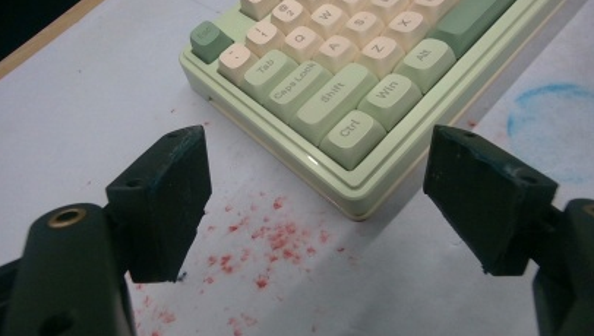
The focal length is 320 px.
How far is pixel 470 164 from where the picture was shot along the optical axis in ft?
0.290

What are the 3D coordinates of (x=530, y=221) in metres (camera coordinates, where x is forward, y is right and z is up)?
(0.075, 0.056, -0.013)

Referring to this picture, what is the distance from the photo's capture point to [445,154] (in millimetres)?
99

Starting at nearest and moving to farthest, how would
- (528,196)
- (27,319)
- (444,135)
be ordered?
(27,319), (528,196), (444,135)

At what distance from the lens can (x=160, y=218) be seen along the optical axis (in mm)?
77

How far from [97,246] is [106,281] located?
0.011m

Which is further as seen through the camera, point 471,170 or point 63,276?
point 471,170

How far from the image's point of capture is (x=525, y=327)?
0.466ft

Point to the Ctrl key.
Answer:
[351, 129]

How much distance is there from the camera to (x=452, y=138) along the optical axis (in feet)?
0.315

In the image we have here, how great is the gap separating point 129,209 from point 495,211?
8.9 centimetres

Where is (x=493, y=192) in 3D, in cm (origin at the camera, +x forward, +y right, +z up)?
(8.0, 5.1, -0.6)

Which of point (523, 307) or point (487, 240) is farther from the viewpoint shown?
point (523, 307)

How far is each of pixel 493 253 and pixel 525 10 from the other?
0.201m

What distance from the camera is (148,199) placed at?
0.238ft

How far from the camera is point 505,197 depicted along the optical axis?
0.251 ft

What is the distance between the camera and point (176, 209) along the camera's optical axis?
0.085 meters

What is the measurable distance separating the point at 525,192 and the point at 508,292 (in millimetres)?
114
